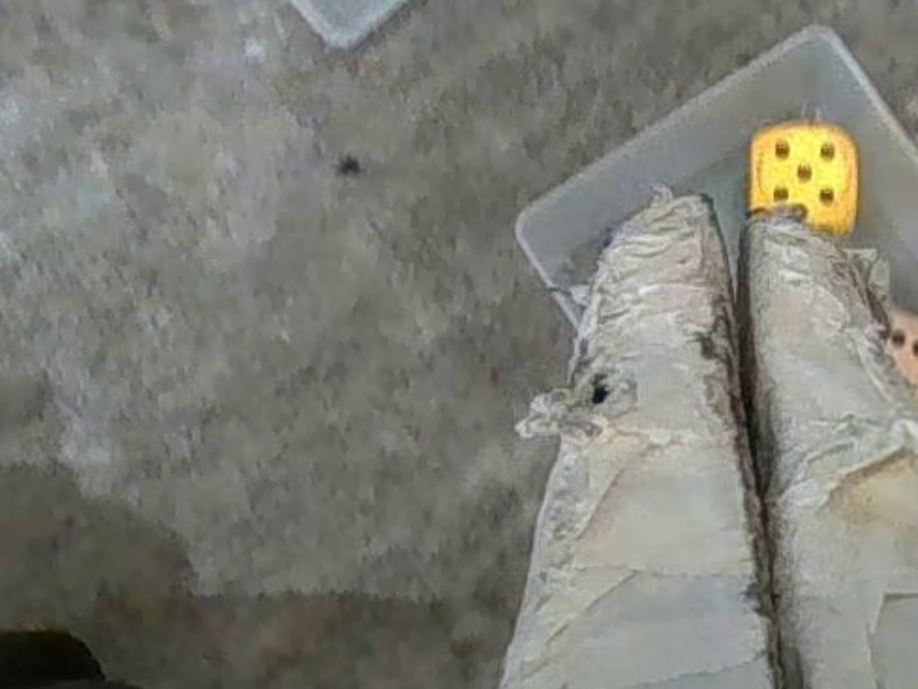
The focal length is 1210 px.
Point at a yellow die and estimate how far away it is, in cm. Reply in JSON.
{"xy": [808, 168], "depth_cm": 58.9}
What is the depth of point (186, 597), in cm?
63.1
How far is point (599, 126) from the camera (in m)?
0.659
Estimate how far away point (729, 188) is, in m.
0.633
